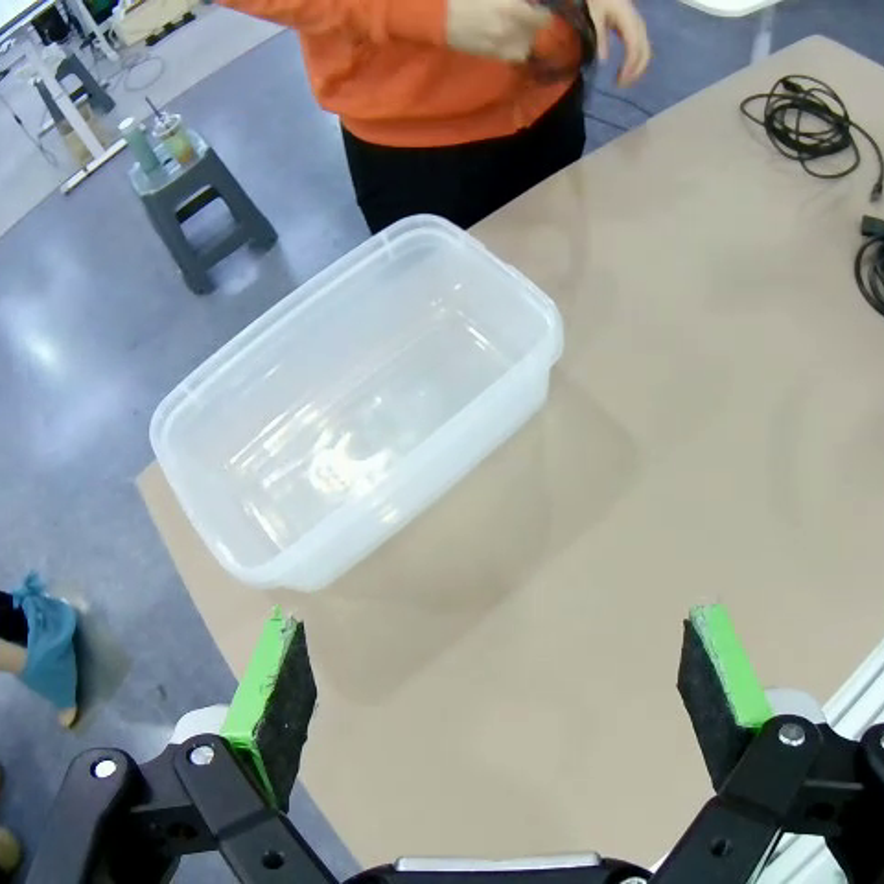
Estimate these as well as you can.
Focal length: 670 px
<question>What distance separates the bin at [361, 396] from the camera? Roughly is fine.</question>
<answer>25 inches</answer>
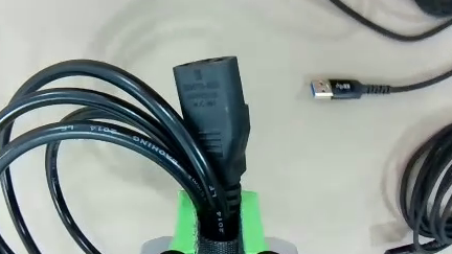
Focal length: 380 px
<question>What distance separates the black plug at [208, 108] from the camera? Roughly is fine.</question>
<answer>5 inches</answer>
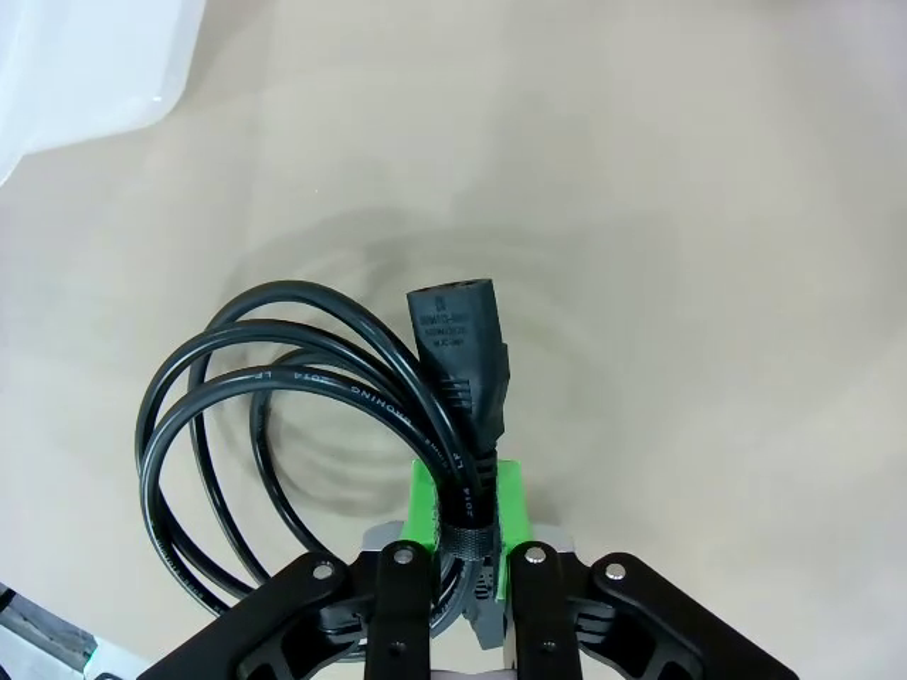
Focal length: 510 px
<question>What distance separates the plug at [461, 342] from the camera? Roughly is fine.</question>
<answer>5 inches</answer>
